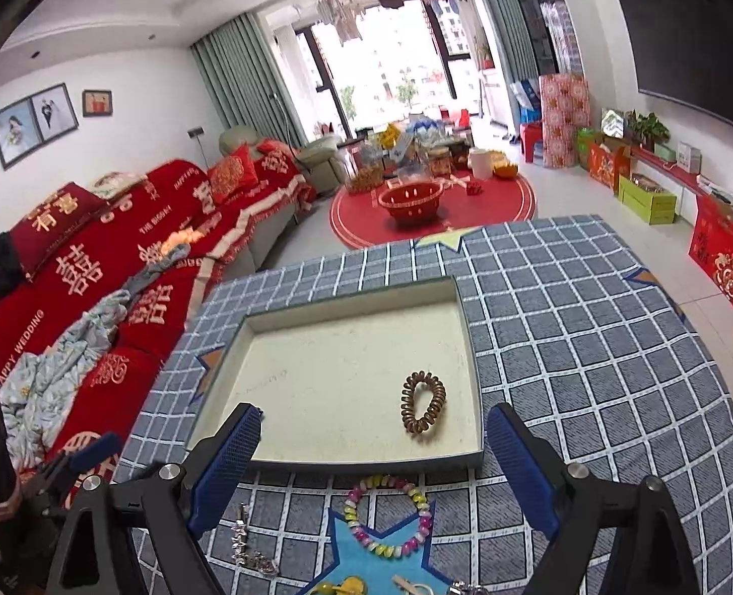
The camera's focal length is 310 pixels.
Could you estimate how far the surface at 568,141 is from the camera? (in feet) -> 5.9
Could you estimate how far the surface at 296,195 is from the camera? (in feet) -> 6.9
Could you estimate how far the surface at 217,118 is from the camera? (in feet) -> 9.0
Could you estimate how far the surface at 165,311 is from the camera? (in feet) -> 3.1
